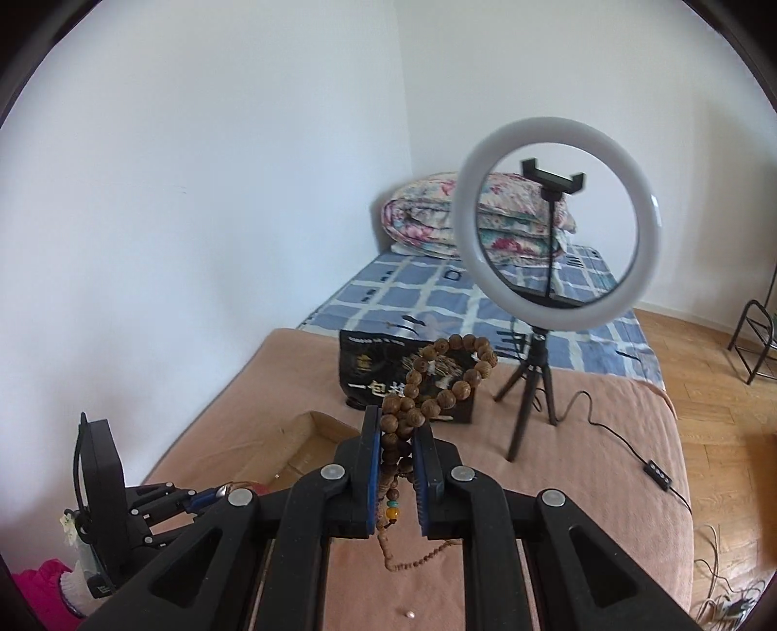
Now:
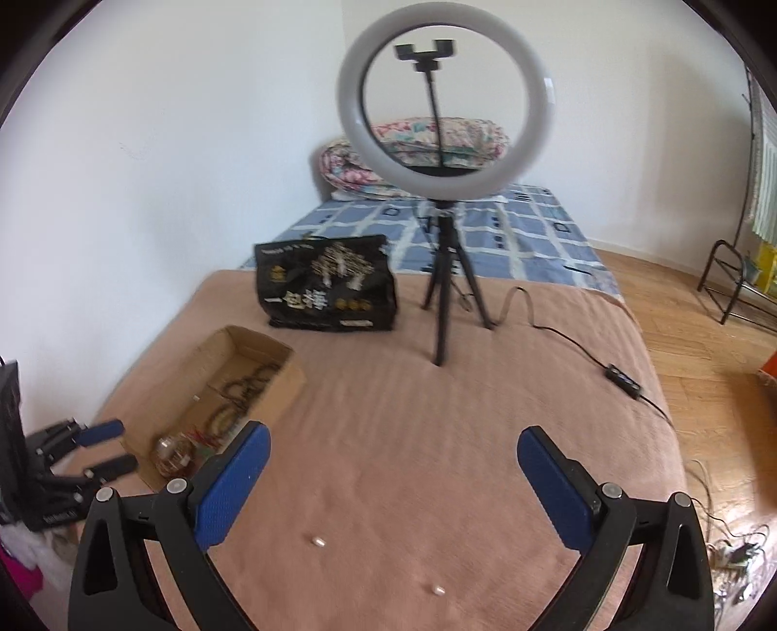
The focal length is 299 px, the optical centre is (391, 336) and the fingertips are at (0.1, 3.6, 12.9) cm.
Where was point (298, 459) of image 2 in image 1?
[390, 545]
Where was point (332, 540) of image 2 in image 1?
[421, 613]
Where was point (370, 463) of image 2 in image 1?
[453, 549]
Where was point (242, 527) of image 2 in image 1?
[338, 602]
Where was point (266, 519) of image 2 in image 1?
[361, 596]
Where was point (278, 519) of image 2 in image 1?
[372, 595]
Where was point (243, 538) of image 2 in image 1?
[339, 611]
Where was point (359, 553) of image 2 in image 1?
[443, 622]
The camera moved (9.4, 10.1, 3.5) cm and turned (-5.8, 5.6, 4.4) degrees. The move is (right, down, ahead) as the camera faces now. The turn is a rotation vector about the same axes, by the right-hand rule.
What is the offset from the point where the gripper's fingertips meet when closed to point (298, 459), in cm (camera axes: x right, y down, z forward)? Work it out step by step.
In image 1: (390, 545)
Lens distortion: too large to triangulate
Depth by eye ≈ 31.7 cm
Right of the camera ≈ -10.8 cm
Down from the camera ≈ 14.3 cm
Offset = (right, down, depth) - fingertips = (-10.8, 14.3, 31.7) - (0.1, 3.6, 12.9) = (-10.9, 10.7, 18.8) cm
Between the fingers? no
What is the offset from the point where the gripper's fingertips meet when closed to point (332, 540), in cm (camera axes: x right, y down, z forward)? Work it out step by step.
In image 1: (421, 613)
Lens distortion: too large to triangulate
Depth by eye ≈ 24.4 cm
Right of the camera ≈ -5.8 cm
Down from the camera ≈ 20.4 cm
Offset = (right, down, depth) - fingertips = (-5.8, 20.4, 24.4) - (0.1, 3.6, 12.9) = (-5.9, 16.8, 11.5) cm
Between the fingers? no
